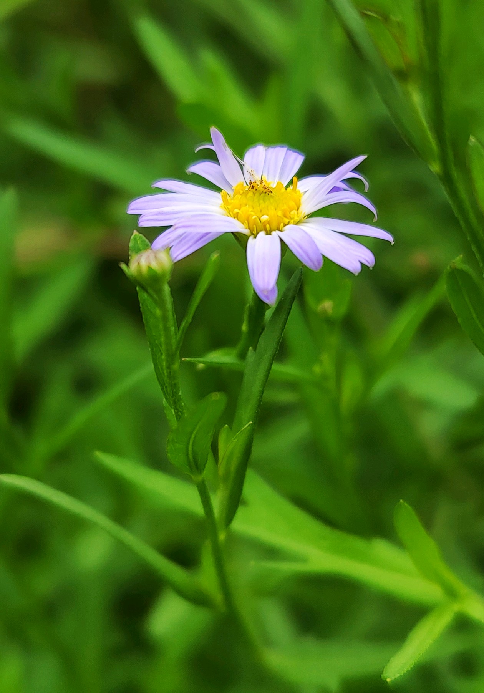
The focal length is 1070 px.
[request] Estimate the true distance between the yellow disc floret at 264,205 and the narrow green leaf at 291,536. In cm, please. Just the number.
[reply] 4.2
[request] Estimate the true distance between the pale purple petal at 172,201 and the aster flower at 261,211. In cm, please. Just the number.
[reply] 0.9
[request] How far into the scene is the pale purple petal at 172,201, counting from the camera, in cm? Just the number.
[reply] 11.2
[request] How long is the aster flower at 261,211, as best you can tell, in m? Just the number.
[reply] 0.027
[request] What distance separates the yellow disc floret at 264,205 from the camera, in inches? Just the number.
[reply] 4.5
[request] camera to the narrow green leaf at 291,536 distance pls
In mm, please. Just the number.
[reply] 131
